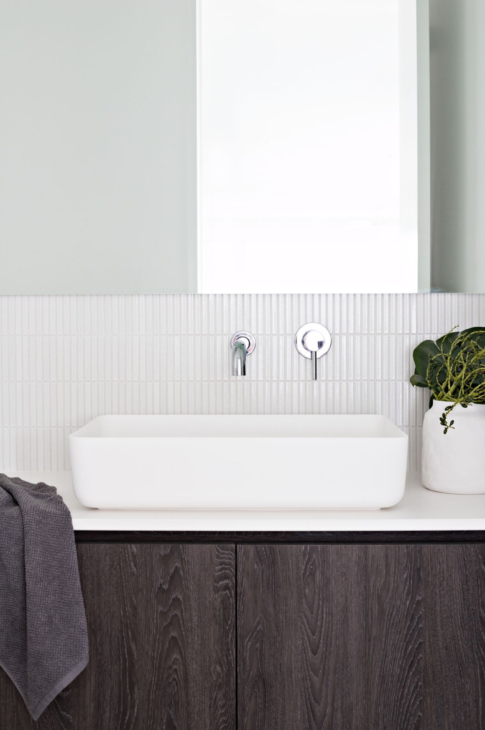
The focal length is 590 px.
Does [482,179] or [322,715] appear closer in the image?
[322,715]

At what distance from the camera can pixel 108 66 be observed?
1.46 meters

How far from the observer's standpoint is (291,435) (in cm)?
145

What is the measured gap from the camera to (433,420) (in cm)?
129

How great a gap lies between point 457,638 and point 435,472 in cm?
34

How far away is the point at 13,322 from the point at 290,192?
0.77m

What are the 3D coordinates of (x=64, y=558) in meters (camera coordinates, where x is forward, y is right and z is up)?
(1.05, -0.31, -0.34)

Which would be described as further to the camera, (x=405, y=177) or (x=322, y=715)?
(x=405, y=177)

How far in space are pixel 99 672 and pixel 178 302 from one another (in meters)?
0.84

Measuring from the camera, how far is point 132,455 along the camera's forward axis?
43.8 inches

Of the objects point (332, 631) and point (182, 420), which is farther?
point (182, 420)

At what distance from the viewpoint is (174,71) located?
1.47 metres

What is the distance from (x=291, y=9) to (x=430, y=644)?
1.44 meters

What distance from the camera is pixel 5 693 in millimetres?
1095

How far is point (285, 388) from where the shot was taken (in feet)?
4.94

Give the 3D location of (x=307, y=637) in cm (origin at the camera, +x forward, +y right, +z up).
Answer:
(108, 12, -50)

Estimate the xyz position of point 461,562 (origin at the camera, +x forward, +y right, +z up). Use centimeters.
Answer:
(107, 39, -36)

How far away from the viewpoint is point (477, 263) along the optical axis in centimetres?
148

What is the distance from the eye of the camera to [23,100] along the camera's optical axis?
1.47 m

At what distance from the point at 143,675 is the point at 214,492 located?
0.35 metres

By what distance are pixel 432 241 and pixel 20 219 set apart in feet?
3.36
